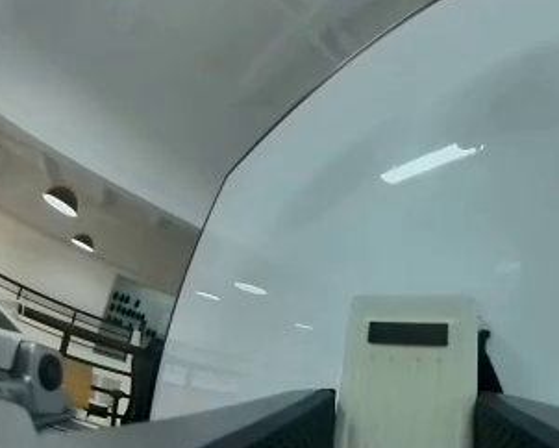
pixel x=404, y=430 camera range:
0.073m
range to pixel x=437, y=339:
0.081m
camera range to the eraser at x=406, y=428:
0.073m
